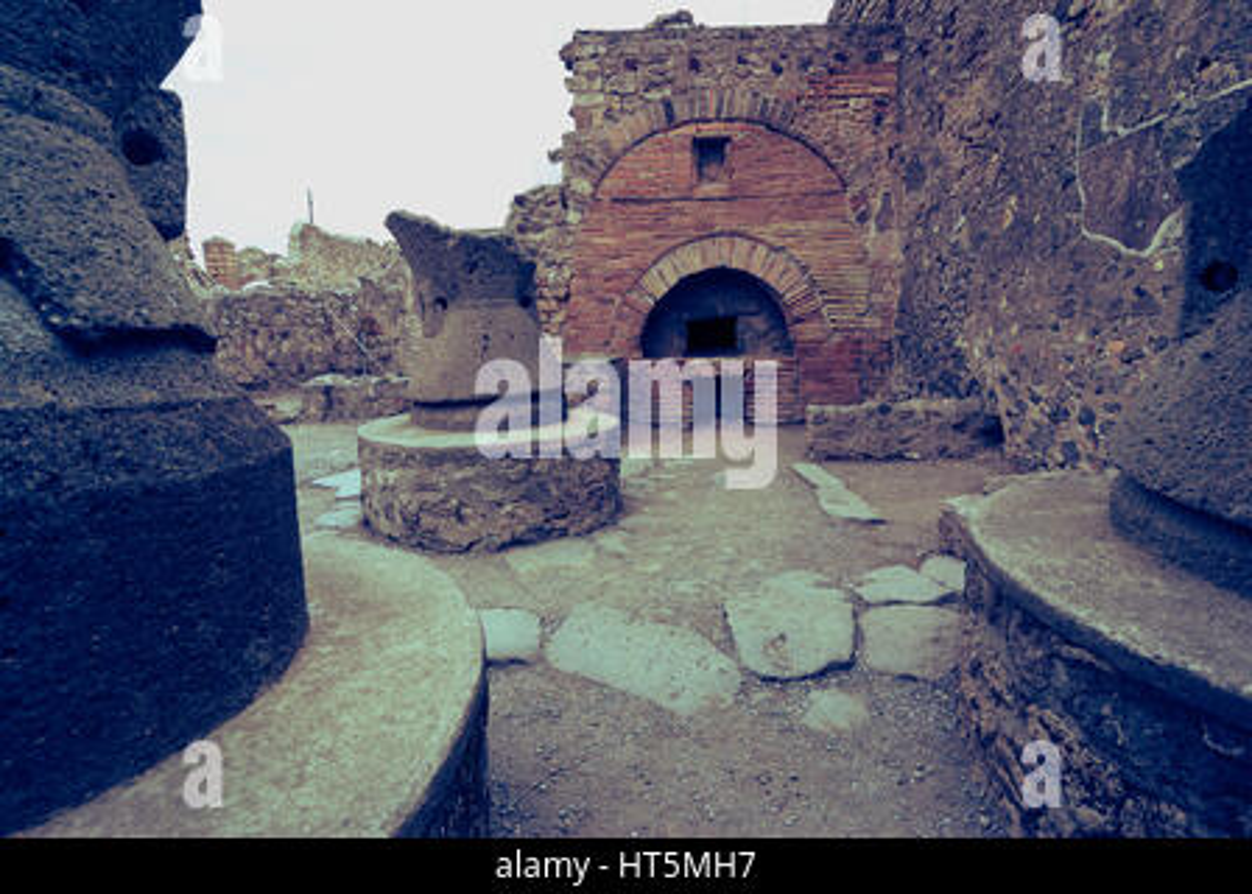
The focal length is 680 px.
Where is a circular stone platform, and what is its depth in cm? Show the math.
Pixel: (339, 724)
Opposite edges: (32, 836), (479, 629)
Span in pixels = √((479 − 32)² + (836 − 629)²) = 493 px
Real span ≈ 109.6 cm
Distance from the camera = focal length × real span ÷ span in pixels = 680 × 109.6 ÷ 493 = 151.2 cm
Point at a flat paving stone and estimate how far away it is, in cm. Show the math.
Pixel: (644, 660)
Opposite edges: (557, 632), (736, 688)
Span in pixels = √((736 − 557)² + (688 − 632)²) = 188 px
Real span ≈ 68.2 cm
Distance from the camera = focal length × real span ÷ span in pixels = 680 × 68.2 ÷ 188 = 246.7 cm
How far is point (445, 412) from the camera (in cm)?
368.9
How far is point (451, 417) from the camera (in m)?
3.675
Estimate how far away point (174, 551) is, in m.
1.451
